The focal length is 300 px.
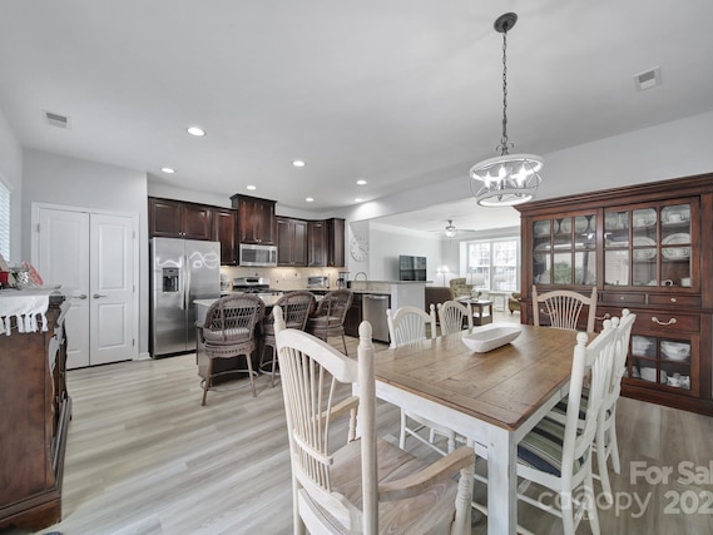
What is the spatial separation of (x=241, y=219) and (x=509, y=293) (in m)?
7.91

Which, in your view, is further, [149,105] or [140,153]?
[140,153]

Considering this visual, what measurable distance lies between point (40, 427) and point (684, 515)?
10.2 ft

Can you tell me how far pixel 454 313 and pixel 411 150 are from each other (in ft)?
6.35

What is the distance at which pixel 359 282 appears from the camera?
5.62 meters

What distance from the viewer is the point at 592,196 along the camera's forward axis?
9.43ft

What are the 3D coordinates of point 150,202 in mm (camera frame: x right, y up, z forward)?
(-2949, 936, 4349)

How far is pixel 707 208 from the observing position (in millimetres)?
2388

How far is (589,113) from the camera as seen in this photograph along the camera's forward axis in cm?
261

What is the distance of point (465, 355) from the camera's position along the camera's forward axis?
1.65m

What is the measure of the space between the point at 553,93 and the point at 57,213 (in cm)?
526

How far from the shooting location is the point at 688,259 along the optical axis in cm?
253

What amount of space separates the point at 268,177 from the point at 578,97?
3.63 metres

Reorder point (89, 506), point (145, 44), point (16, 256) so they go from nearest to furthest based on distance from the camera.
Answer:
point (89, 506), point (145, 44), point (16, 256)

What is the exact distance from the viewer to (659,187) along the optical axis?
8.32 ft

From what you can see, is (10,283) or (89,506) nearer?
(89,506)

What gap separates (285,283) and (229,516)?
5.02 metres

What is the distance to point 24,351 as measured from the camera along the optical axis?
1.38 m

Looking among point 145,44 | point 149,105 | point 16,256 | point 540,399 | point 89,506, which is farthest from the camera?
point 16,256

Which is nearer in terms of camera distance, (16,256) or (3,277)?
(3,277)

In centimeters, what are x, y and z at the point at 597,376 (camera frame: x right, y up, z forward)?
(95, -43, 118)

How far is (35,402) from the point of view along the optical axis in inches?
55.0

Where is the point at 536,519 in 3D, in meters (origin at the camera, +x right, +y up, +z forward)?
(0.88, -1.22, 1.46)
